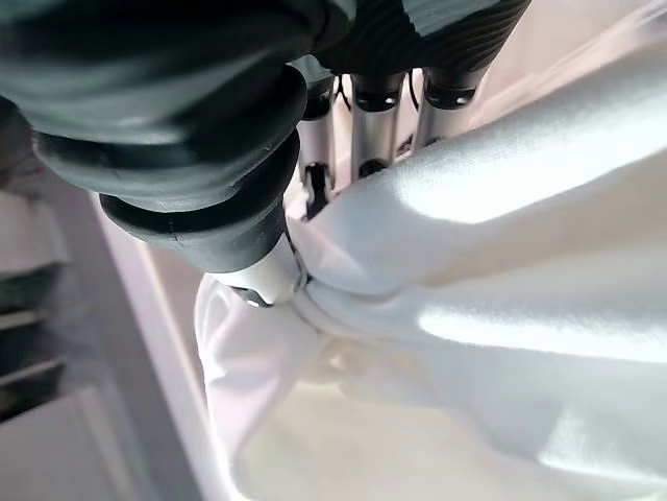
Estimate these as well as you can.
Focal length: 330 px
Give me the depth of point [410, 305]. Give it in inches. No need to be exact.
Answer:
Along the camera's viewing axis, point [410, 305] is 3 inches out.
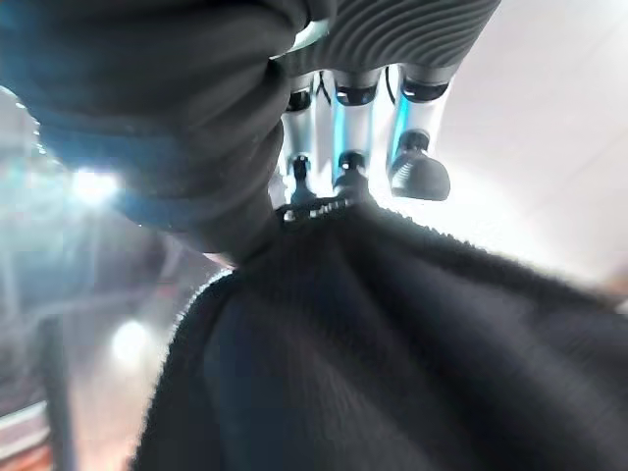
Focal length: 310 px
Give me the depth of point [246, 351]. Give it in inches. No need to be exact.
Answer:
Along the camera's viewing axis, point [246, 351] is 3 inches out.
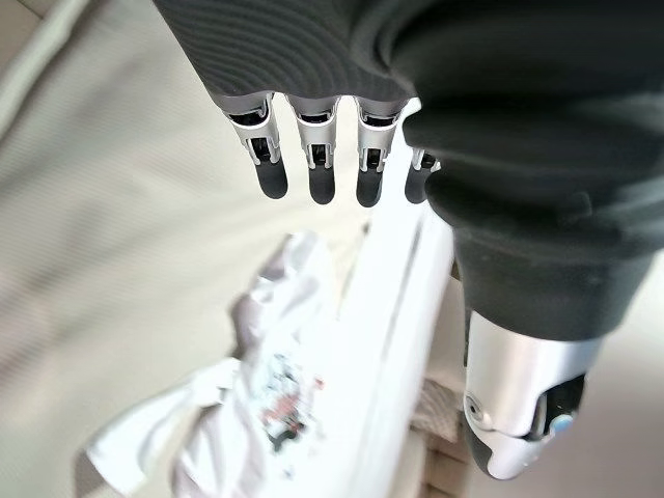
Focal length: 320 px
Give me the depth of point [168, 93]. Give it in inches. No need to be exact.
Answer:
Along the camera's viewing axis, point [168, 93] is 12 inches out.
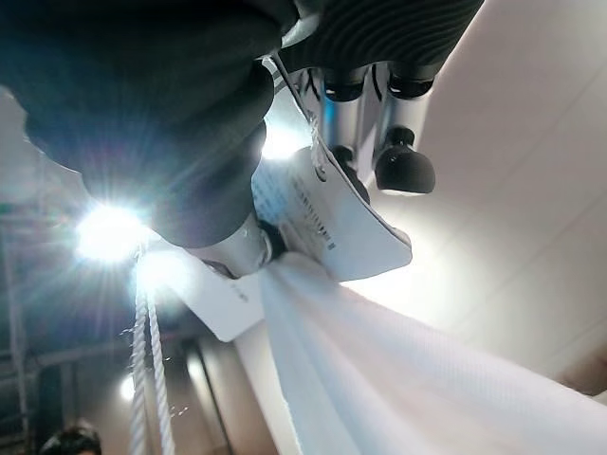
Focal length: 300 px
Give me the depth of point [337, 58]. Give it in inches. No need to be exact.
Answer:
Along the camera's viewing axis, point [337, 58] is 3 inches out.
